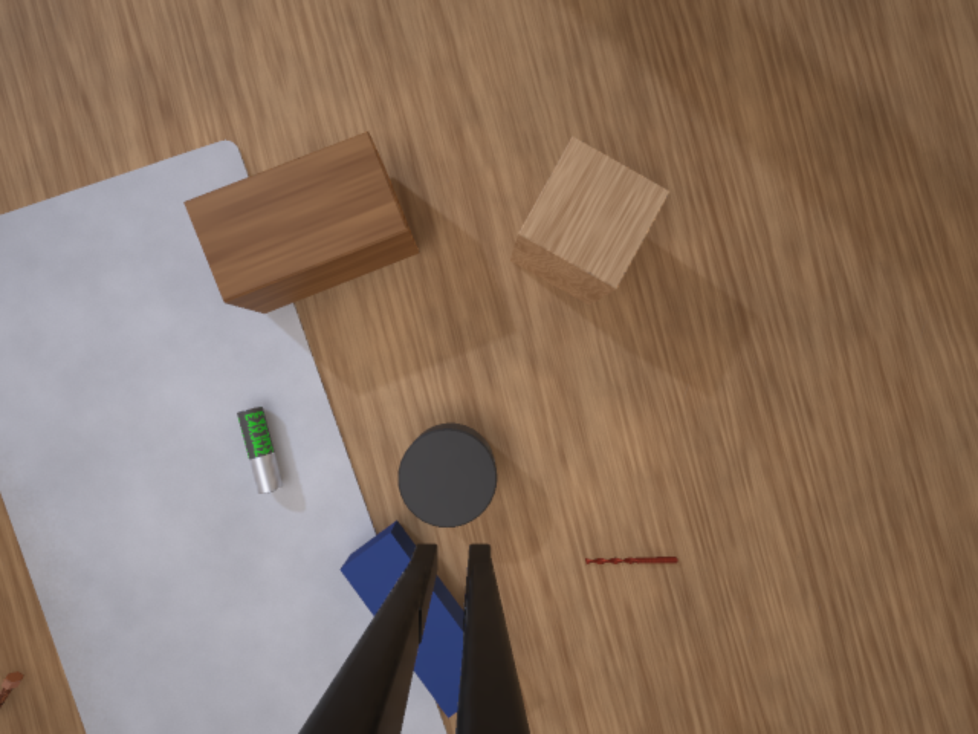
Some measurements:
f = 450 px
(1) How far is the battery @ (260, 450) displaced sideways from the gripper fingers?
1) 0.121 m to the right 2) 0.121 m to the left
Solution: 2
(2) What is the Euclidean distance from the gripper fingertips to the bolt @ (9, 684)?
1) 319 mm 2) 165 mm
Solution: 1
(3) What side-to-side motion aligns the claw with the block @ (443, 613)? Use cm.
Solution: 1.3 cm to the left
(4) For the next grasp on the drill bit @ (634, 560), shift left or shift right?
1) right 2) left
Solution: 1
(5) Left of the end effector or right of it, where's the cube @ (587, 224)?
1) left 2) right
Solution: 2
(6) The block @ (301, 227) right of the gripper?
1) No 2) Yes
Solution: 1
